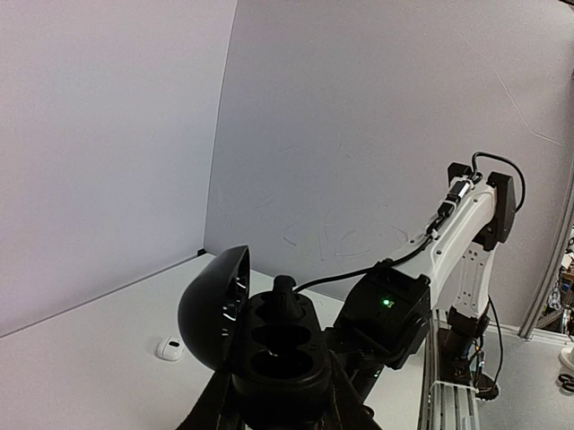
the black charging case at (280, 358) to the surface at (437, 272) dist (inches):
10
the black charging case at (280, 358) depth estimate (inches):
3
range to the white table at (81, 358) (inches):
16
sensor-to-surface at (214, 276) distance (inches):
4
